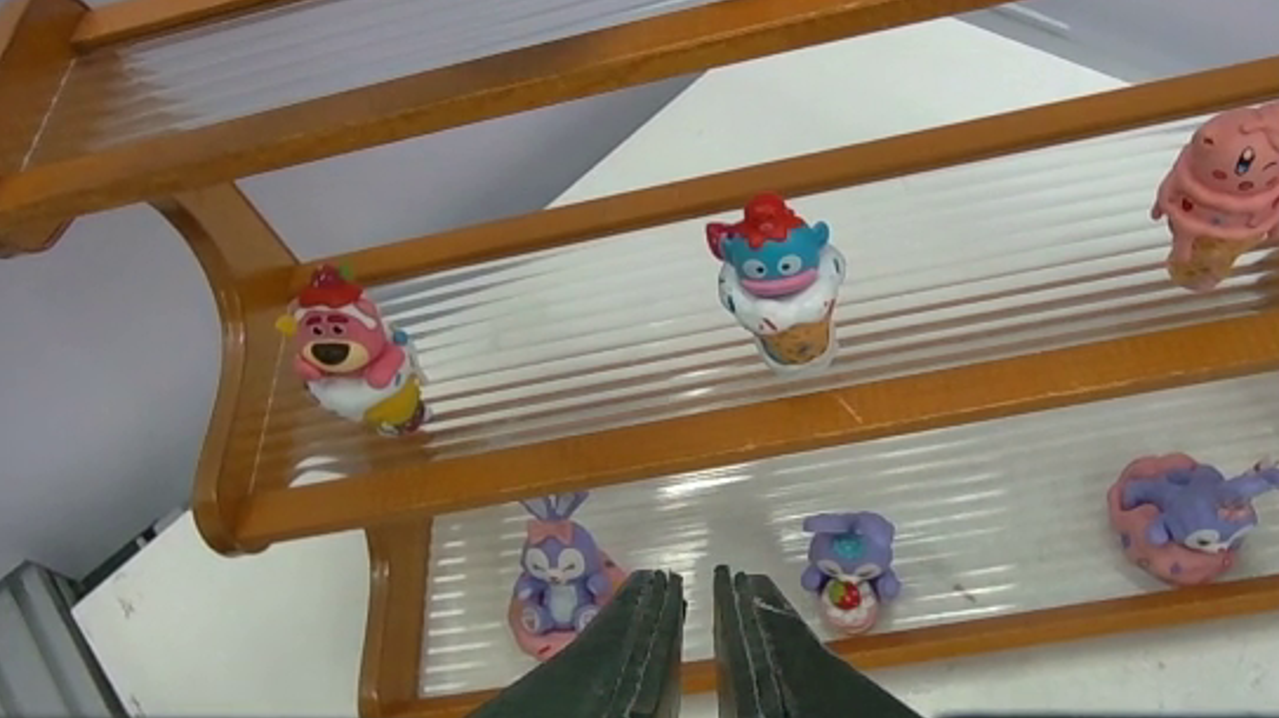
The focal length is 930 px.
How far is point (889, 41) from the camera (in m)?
0.68
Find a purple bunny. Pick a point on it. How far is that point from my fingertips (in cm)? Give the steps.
Where the fingertips would meet: at (683, 549), depth: about 14.9 cm
Purple bunny: at (1207, 507), depth: about 38.8 cm
Ahead = object depth - fingertip depth = 38.8 - 14.9 = 23.9 cm
Right of the fingertips: about 21.6 cm
Down from the fingertips: about 1.3 cm
Total distance = sqrt(ahead^2 + right^2 + down^2) = sqrt(23.9^2 + 21.6^2 + 1.3^2) = 32.2 cm
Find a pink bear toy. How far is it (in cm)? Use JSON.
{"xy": [1228, 189], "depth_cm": 28.4}
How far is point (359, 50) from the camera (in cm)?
28.1
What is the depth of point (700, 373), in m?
0.36
